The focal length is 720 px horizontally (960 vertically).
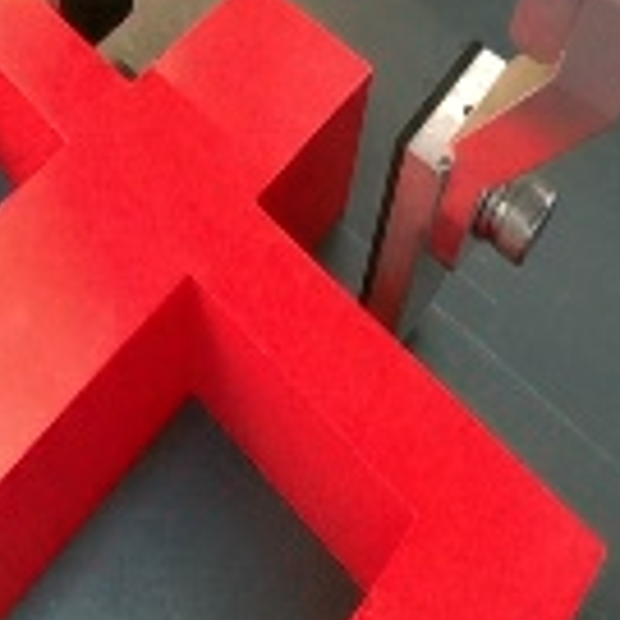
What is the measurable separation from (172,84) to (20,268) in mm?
38

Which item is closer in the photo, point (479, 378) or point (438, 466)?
point (438, 466)

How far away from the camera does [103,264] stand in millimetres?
109

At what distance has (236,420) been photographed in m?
0.127

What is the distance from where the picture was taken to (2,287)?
10.5 cm

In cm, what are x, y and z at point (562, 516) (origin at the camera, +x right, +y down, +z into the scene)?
(3.2, 2.0, 10.0)

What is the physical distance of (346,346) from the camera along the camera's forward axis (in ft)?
0.354

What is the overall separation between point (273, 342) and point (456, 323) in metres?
0.054

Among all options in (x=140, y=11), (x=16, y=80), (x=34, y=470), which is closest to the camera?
(x=34, y=470)

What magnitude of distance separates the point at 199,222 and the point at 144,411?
2.7 cm

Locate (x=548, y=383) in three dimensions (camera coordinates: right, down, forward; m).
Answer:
(0.045, 0.010, 0.145)

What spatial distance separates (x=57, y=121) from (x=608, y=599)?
0.112 meters

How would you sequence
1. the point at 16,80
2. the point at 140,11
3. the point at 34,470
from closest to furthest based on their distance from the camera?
the point at 34,470 < the point at 16,80 < the point at 140,11

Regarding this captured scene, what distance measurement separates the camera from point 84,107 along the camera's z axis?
0.122 metres

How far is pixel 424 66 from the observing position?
0.586 ft

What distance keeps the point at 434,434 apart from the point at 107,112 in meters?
0.067

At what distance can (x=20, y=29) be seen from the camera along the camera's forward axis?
0.438 ft

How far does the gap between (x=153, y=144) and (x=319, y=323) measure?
37mm

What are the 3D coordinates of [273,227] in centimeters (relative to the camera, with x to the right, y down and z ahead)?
(-0.6, -1.0, 11.5)

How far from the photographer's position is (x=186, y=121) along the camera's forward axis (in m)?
0.123

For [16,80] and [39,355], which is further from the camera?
[16,80]

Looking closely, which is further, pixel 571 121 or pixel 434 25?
pixel 434 25

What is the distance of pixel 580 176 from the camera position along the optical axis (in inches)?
6.65
